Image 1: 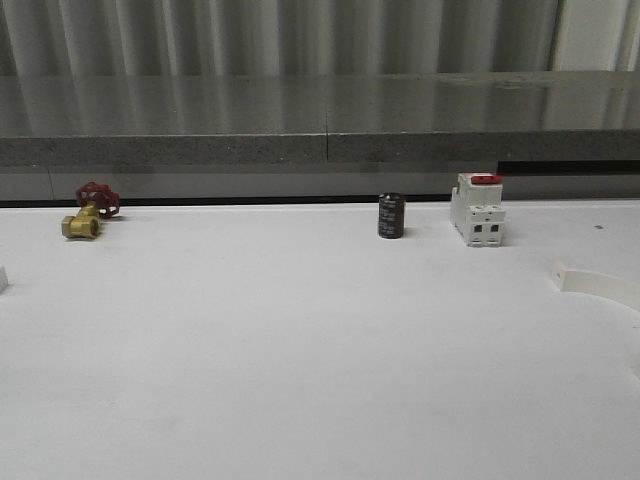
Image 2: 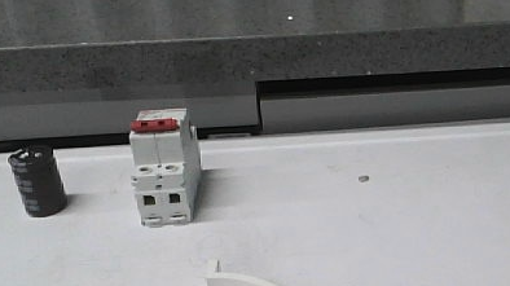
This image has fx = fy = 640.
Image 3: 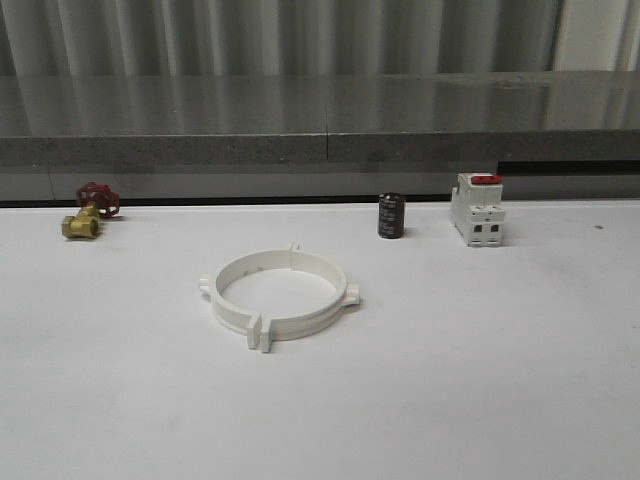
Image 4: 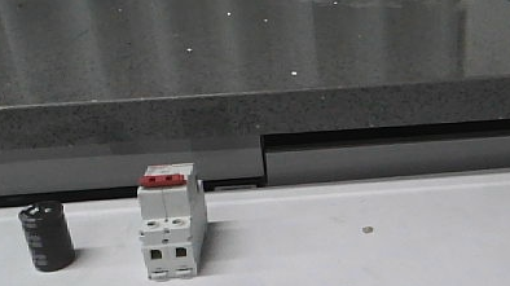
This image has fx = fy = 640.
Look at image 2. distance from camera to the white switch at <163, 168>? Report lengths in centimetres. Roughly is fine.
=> ~45 centimetres
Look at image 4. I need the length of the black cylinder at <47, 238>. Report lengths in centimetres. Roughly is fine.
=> ~5 centimetres
